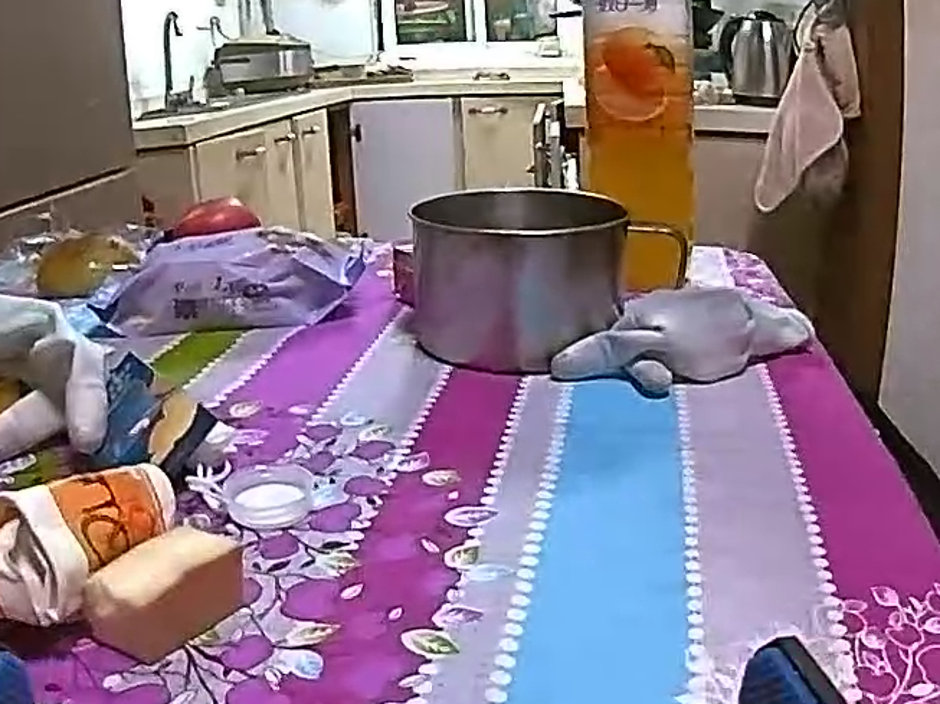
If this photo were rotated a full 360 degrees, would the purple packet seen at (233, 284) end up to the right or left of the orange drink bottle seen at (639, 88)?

left

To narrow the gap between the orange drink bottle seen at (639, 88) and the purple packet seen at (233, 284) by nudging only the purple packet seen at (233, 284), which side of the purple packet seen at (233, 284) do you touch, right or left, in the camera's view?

left

